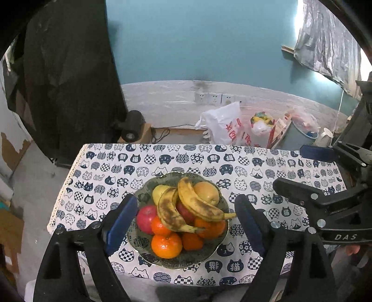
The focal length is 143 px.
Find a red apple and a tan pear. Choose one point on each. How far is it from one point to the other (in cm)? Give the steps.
Red apple: pixel (146, 218), depth ~ 28.3 cm
Tan pear: pixel (207, 193), depth ~ 29.2 cm
Difference across the image ~ 14.3 cm
Depth difference = 29.2 - 28.3 = 0.9 cm
Distance = sqrt(difference across the image**2 + depth difference**2) = sqrt(14.3**2 + 0.9**2) = 14.3 cm
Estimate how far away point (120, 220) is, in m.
0.085
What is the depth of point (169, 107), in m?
0.937
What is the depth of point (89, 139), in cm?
62.1
